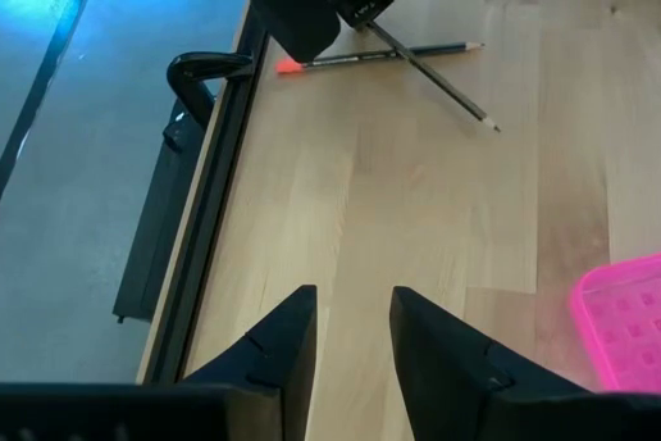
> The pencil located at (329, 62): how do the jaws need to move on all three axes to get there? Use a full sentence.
The end effector reaches the pencil located at (329, 62) with its fingertips after moving 0.000 m left, 0.075 m up and 0.307 m forward.
